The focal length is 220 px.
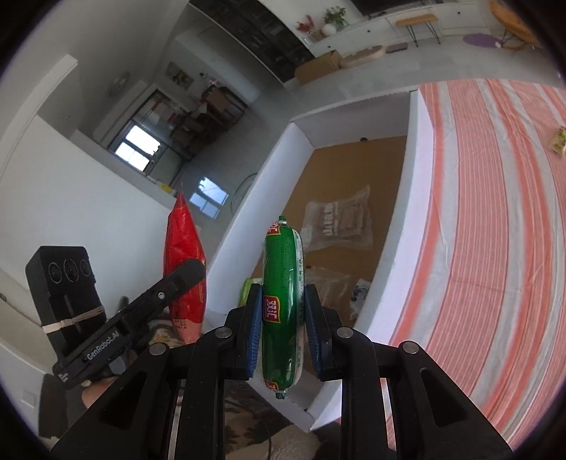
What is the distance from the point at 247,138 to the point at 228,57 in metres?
2.220

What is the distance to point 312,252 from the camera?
393 millimetres

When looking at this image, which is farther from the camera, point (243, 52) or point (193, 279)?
point (243, 52)

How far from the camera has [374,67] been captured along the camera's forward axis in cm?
161.5

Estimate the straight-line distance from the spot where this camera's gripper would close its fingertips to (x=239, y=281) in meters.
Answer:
0.348

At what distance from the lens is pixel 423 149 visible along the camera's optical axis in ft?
0.772

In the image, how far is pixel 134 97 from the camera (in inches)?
129.11

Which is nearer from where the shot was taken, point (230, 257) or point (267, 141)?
point (230, 257)

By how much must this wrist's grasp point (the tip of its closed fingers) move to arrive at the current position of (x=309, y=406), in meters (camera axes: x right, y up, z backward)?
(0.025, -0.116, -0.019)

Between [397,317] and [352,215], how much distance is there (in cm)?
20.2

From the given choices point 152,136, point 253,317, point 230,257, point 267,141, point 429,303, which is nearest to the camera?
point 253,317

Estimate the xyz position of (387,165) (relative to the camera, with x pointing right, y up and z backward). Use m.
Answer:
(0.203, 0.129, -0.361)

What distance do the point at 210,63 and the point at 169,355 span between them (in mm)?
4634

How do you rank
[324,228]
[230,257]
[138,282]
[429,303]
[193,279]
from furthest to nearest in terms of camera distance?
[138,282], [230,257], [324,228], [429,303], [193,279]

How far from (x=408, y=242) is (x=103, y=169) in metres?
1.998

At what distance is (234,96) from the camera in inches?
142.49

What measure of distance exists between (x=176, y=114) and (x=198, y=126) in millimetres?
937

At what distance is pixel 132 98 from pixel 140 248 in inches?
157.48

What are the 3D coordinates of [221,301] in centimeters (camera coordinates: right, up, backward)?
(-12.1, -14.0, -43.0)

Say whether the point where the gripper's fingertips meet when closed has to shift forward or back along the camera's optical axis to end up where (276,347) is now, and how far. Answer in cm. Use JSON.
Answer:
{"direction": "back", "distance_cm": 2.1}

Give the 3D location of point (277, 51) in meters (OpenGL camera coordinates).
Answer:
(-0.030, 2.669, -2.364)

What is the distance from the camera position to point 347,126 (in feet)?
1.384

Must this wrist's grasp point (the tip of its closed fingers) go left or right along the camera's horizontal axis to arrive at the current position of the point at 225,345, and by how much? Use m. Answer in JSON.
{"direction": "left", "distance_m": 0.024}

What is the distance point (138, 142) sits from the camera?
3.627 m

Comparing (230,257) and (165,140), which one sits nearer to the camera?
(230,257)

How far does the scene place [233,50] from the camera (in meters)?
3.097

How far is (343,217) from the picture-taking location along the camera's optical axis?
385 mm
